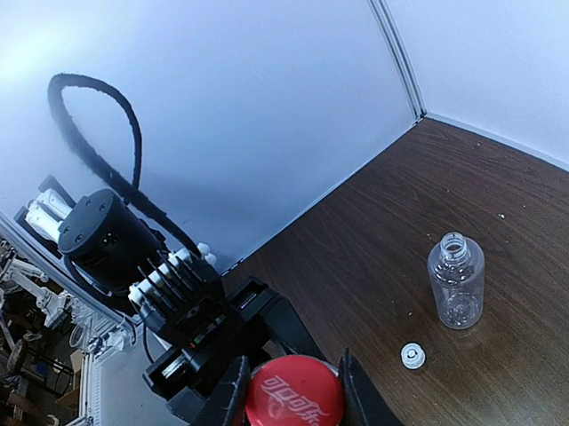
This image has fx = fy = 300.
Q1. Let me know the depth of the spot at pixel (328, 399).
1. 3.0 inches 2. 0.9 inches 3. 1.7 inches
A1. 1

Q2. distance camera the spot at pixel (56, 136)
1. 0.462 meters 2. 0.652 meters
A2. 1

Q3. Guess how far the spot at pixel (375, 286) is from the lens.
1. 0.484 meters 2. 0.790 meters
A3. 1

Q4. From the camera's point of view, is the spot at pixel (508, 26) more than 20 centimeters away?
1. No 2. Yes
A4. 2

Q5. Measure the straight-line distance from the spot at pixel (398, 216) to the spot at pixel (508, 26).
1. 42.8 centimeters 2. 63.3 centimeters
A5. 1

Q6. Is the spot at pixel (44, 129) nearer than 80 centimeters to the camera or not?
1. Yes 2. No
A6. 1

